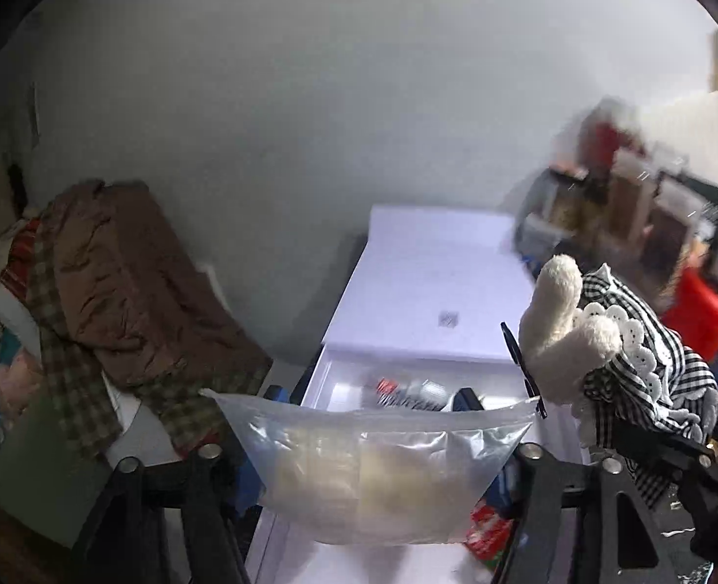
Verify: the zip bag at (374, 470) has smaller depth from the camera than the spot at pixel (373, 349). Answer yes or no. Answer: Yes
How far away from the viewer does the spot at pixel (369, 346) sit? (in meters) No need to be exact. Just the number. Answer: 0.26
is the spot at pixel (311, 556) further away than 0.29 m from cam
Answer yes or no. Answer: No
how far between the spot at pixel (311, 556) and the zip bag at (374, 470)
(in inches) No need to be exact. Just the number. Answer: 7
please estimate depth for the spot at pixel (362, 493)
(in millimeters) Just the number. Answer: 65
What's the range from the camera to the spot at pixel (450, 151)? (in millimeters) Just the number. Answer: 393
